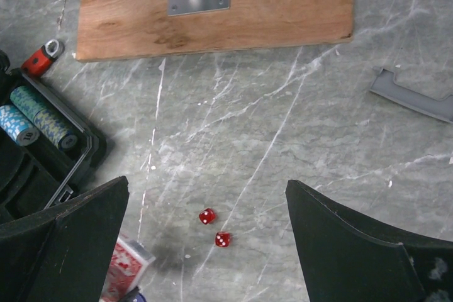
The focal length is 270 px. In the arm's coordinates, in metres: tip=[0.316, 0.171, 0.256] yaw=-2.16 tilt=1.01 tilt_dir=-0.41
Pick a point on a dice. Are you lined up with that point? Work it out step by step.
Dice: pixel (223, 236)
Going straight down, the gripper lands at: (261, 183)
Offset right in the picture ≈ -0.051 m
Offset up in the picture ≈ -0.073 m
Picture right, in the arm's axes = (cos(yaw), sin(yaw)) = (cos(-2.16), sin(-2.16)) = (-0.556, -0.831)
Picture up, in the arm's axes = (-sin(yaw), cos(yaw)) = (0.831, -0.556)
Move = offset right × picture right + offset up × picture up = -0.051 × (-0.556, -0.831) + (-0.073) × (0.831, -0.556) = (-0.032, 0.083) m
Target = tip + move = (0.316, 0.171) + (-0.032, 0.083) = (0.284, 0.254) m
Length of the move = √((-0.032)² + 0.083²) = 0.089 m
Lined up (within 0.02 m)? 0.089 ≥ 0.02, so no
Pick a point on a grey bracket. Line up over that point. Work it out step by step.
Grey bracket: pixel (443, 109)
Going straight down, the gripper lands at: (261, 183)
Offset right in the picture ≈ 0.225 m
Offset up in the picture ≈ 0.088 m
Picture right, in the arm's axes = (cos(yaw), sin(yaw)) = (cos(-2.16), sin(-2.16)) = (-0.556, -0.831)
Picture up, in the arm's axes = (-sin(yaw), cos(yaw)) = (0.831, -0.556)
Move = offset right × picture right + offset up × picture up = 0.225 × (-0.556, -0.831) + 0.088 × (0.831, -0.556) = (-0.052, -0.236) m
Target = tip + move = (0.316, 0.171) + (-0.052, -0.236) = (0.264, -0.065) m
Length of the move = √((-0.052)² + (-0.236)²) = 0.242 m
Already lined up (within 0.02 m)? 0.242 ≥ 0.02, so no
